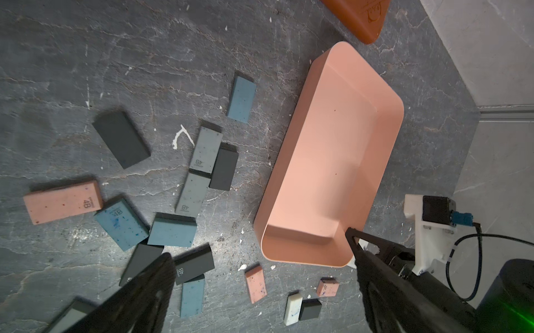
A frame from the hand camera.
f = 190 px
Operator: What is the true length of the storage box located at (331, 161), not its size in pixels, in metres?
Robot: Estimated 0.275 metres.
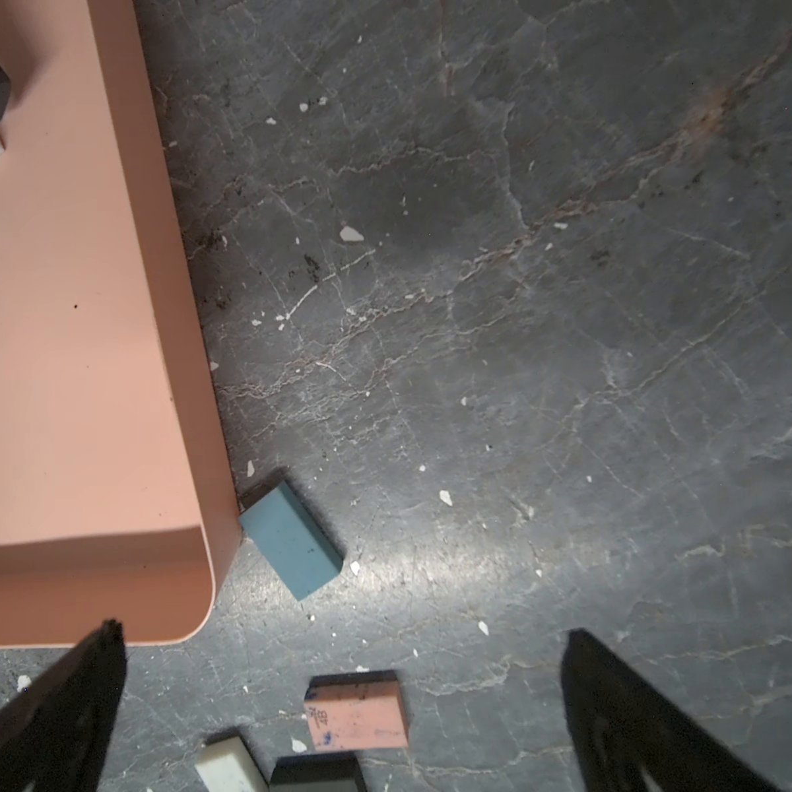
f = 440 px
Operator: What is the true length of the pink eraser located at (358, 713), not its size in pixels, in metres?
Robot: Estimated 0.045 metres.
